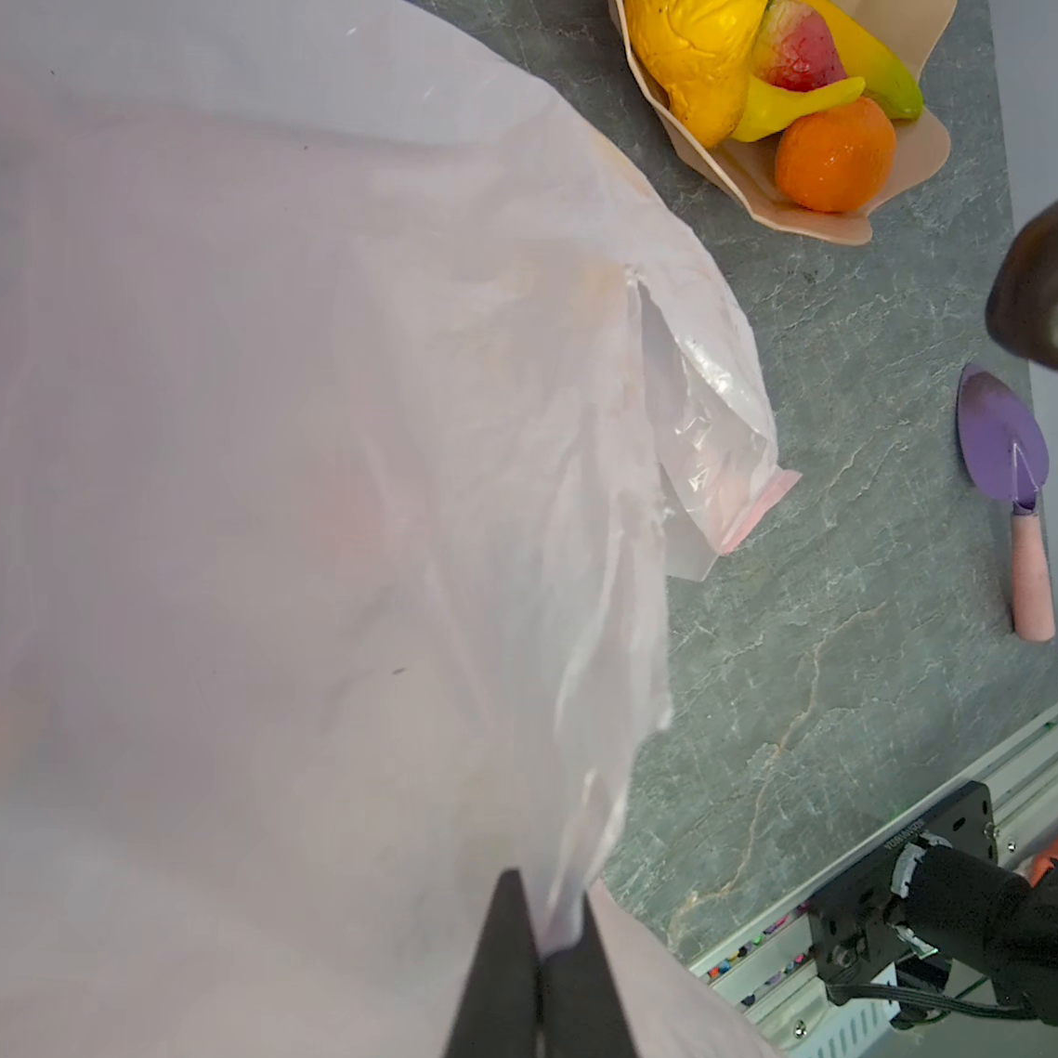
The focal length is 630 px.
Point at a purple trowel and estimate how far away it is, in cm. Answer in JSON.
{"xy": [999, 431], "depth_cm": 48.7}
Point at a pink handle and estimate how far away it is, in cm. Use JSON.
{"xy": [1030, 582], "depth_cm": 50.7}
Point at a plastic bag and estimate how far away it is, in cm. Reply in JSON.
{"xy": [145, 373], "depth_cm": 23.0}
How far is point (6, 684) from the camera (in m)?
0.212
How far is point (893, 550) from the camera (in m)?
0.453
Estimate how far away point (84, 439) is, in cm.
22.2
